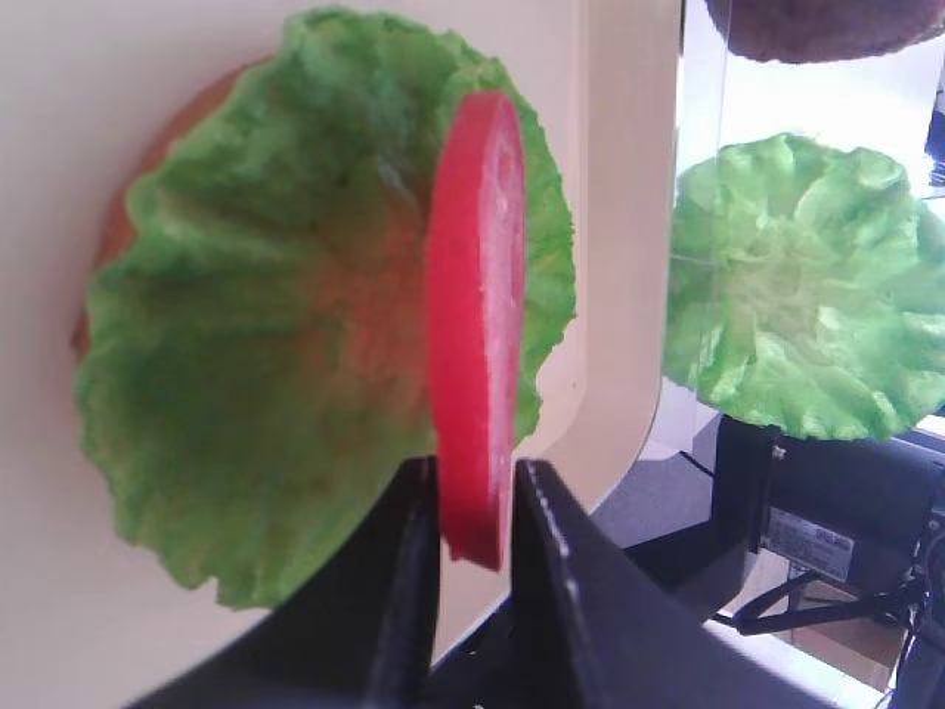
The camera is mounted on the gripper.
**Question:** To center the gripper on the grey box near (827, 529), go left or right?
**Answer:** right

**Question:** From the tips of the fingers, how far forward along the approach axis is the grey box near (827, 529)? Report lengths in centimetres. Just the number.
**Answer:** 26

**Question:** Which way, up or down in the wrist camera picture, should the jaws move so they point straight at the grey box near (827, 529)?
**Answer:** down

